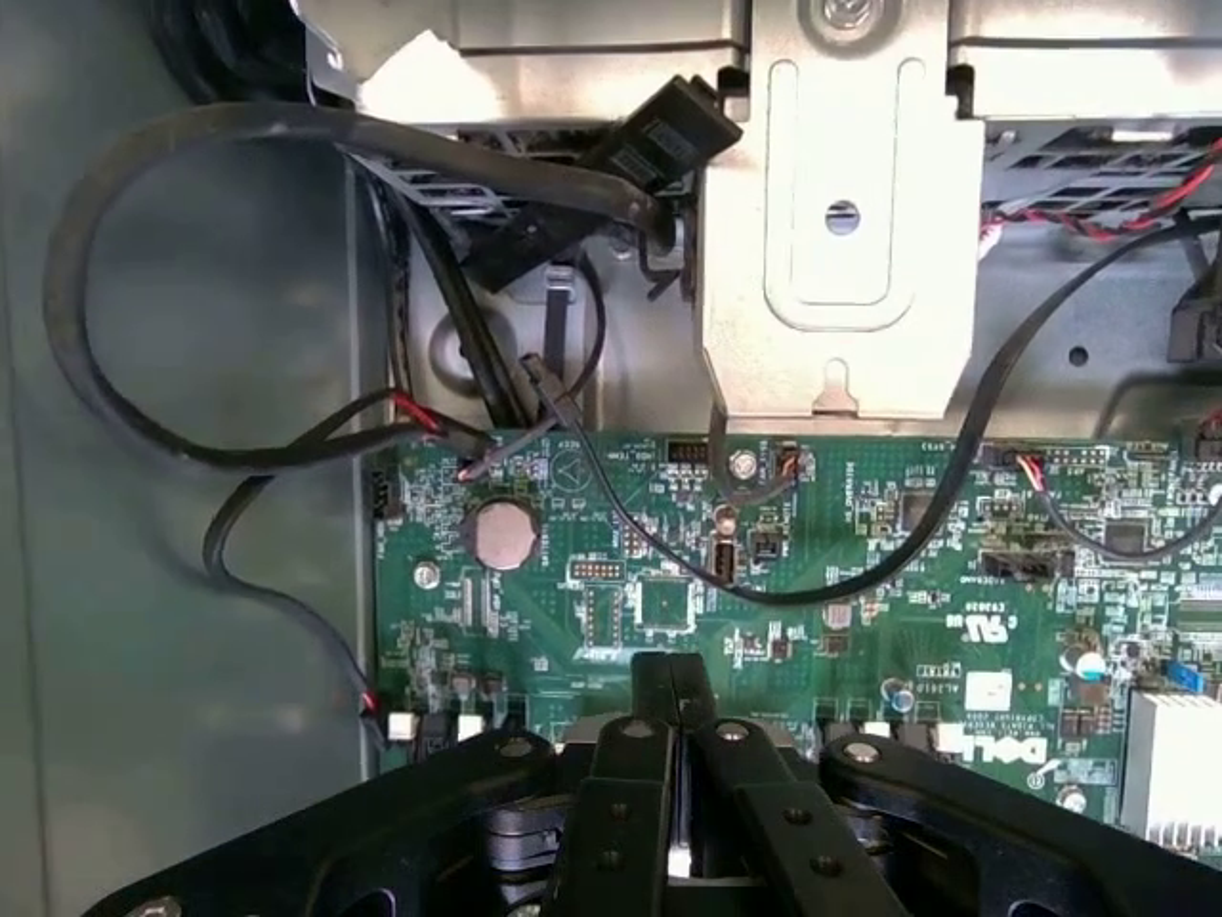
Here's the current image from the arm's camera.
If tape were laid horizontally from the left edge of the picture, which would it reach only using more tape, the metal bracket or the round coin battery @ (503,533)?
the metal bracket
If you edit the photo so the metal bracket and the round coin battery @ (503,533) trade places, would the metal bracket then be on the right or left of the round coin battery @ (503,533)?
left
